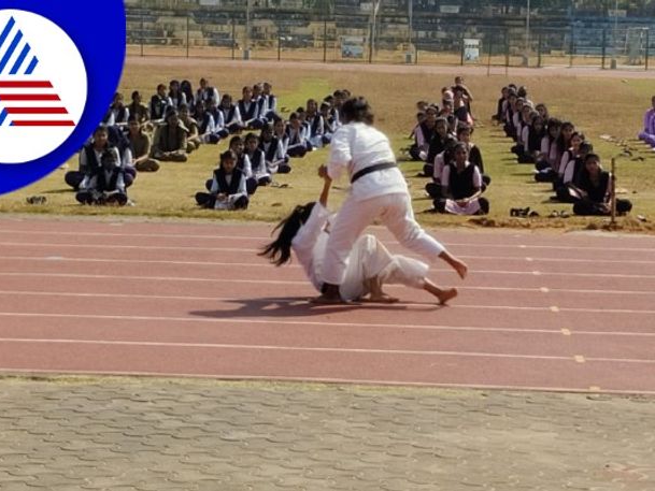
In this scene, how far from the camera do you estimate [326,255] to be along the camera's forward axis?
12.2m

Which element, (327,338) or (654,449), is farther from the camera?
(327,338)

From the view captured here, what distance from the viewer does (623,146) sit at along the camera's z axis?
1225 inches

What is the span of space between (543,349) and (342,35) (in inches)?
2301

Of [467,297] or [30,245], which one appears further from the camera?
[30,245]

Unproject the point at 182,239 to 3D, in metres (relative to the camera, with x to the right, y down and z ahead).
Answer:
(-1.39, -0.06, 16.02)

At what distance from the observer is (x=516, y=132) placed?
101ft

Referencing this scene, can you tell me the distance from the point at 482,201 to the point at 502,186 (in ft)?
14.5

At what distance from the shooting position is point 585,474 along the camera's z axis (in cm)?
749

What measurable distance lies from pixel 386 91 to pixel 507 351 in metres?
34.8

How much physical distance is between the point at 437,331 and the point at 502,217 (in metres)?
6.94

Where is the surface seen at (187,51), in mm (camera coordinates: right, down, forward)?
(-5158, -7183, 61745)

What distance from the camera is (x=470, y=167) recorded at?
63.1 ft

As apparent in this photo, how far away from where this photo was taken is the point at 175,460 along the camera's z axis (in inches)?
300

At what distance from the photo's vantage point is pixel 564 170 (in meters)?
21.3

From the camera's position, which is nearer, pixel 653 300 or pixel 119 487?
pixel 119 487

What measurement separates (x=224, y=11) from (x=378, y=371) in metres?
65.7

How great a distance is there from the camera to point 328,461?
7.67m

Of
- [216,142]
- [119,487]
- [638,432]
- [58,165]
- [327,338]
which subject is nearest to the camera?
[119,487]

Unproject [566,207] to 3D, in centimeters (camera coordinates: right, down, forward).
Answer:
(285, -45, 1988)

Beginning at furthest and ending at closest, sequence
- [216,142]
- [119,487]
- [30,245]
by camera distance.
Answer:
1. [216,142]
2. [30,245]
3. [119,487]

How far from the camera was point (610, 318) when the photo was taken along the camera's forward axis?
12118 mm

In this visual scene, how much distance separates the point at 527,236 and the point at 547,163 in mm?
7483
